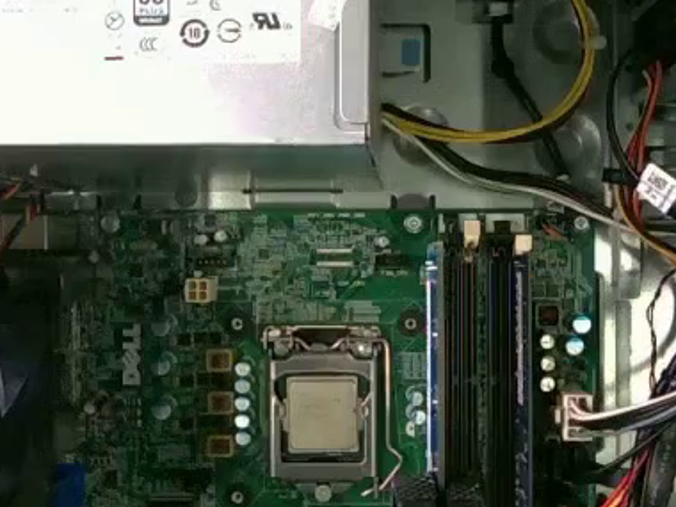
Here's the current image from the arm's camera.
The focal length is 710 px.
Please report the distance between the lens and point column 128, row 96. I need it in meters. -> Around 0.152m.
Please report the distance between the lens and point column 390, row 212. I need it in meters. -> Around 0.290m.
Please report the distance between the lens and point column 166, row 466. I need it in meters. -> Around 0.296m.
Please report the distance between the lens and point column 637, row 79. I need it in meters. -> Around 0.280m.
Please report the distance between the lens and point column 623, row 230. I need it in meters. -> Around 0.283m.
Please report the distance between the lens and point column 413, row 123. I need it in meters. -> Around 0.269m.
